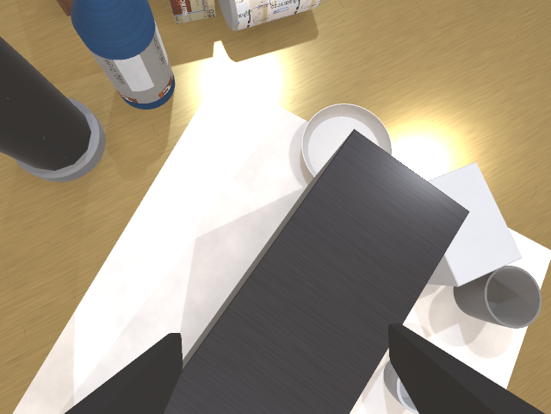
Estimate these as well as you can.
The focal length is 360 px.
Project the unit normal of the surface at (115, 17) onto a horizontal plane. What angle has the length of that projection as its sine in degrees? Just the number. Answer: 60
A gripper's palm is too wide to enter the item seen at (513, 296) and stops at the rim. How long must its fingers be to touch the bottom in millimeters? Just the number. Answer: 54
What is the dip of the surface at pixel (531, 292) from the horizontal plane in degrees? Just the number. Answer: 89
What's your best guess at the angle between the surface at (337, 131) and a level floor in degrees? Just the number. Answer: 0
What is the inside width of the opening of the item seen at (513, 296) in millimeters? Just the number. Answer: 56
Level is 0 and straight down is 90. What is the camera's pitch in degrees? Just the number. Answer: 79
